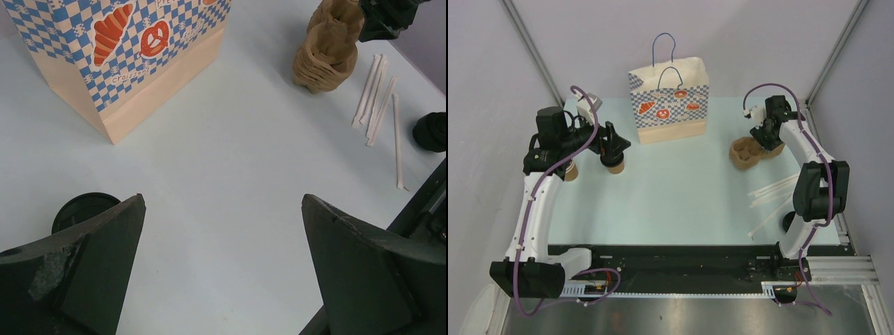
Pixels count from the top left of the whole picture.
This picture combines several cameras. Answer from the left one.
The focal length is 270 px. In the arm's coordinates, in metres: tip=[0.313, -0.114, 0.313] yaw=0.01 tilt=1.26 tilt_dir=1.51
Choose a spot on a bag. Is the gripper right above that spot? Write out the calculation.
Bag: pixel (126, 56)
Where the gripper would land: (185, 249)
Gap right in the picture: about -0.092 m
Gap up in the picture: about 0.212 m
Picture right, in the arm's axes = (cos(yaw), sin(yaw)) = (cos(0.01), sin(0.01)) = (1.000, 0.010)
Picture up, in the arm's axes = (-sin(yaw), cos(yaw)) = (-0.010, 1.000)
Move = gap right * picture right + gap up * picture up = -0.092 * (1.000, 0.010) + 0.212 * (-0.010, 1.000) = (-0.094, 0.211) m
Target = tip + move = (0.313, -0.114) + (-0.094, 0.211) = (0.219, 0.097) m
Distance to move = sqrt((-0.094)^2 + 0.211^2) = 0.231 m
Lined up (within 0.02 m)? 0.231 >= 0.02, so no
